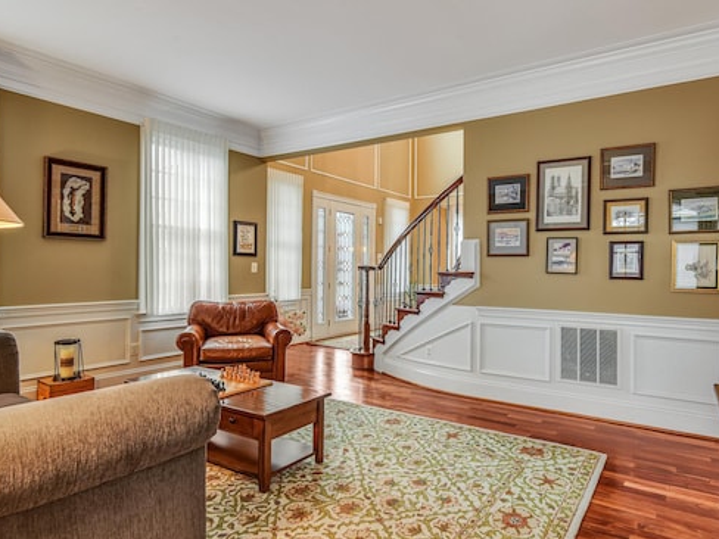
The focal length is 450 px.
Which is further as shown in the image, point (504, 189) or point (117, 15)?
point (504, 189)

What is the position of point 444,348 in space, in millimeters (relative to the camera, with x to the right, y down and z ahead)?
(880, 808, 4590)

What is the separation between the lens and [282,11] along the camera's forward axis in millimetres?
3218

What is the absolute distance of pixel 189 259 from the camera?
212 inches

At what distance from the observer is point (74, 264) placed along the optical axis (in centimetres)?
456

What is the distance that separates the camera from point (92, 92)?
4.60 metres

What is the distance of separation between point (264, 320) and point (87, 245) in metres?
1.85

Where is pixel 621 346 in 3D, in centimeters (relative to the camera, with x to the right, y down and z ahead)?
(217, 64, 360)

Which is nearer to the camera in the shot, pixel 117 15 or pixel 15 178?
pixel 117 15

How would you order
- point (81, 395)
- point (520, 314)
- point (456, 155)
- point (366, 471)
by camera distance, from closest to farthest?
point (81, 395), point (366, 471), point (520, 314), point (456, 155)

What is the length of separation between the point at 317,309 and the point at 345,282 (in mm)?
839

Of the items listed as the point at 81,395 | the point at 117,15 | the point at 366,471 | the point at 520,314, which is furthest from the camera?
the point at 520,314

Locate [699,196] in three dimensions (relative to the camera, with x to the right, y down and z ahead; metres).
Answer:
(2.60, -0.56, 3.26)

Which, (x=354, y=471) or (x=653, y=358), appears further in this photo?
(x=653, y=358)

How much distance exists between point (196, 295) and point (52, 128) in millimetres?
2135

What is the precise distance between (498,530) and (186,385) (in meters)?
1.59

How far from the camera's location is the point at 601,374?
368 centimetres

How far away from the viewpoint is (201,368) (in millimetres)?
3663

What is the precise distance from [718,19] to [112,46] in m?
4.67

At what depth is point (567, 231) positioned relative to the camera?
3.84 meters

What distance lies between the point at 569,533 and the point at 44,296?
15.0ft

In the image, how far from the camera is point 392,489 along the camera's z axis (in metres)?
2.54

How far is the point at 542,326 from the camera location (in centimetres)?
396
